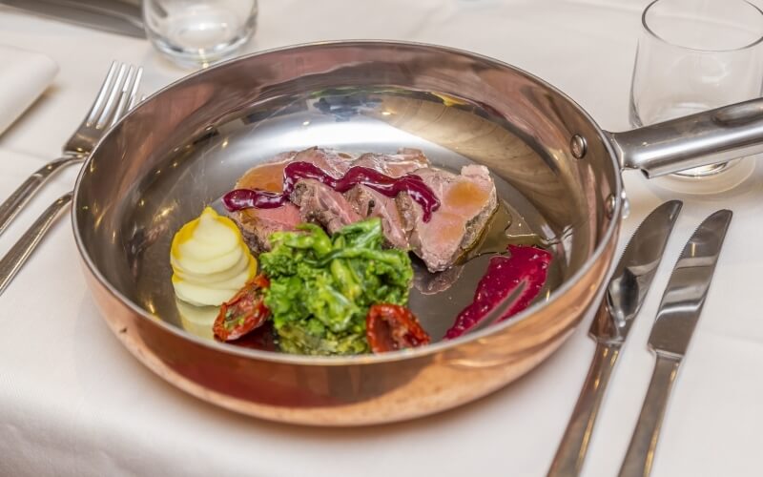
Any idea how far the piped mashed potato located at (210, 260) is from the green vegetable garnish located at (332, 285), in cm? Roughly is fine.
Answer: Estimated: 7 cm.
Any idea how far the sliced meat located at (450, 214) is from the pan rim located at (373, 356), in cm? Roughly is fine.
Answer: Estimated: 16 cm.
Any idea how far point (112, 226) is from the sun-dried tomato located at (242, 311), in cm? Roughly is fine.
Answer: Estimated: 11 cm.
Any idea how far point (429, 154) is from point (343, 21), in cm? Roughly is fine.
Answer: Estimated: 20 cm.
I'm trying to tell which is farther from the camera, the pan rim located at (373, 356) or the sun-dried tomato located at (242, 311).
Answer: The sun-dried tomato.
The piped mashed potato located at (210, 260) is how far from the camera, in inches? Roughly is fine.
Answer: 23 in or so.
